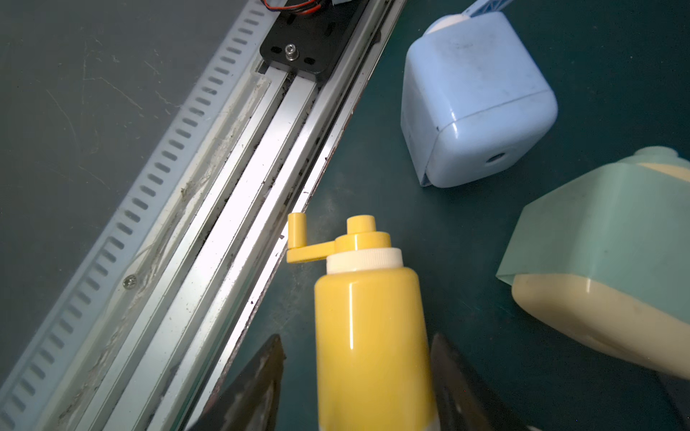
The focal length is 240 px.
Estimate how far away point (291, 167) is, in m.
0.20
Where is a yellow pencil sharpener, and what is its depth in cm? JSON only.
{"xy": [371, 376], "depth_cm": 8.4}
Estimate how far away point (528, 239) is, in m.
0.14
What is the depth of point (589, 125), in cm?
18.3
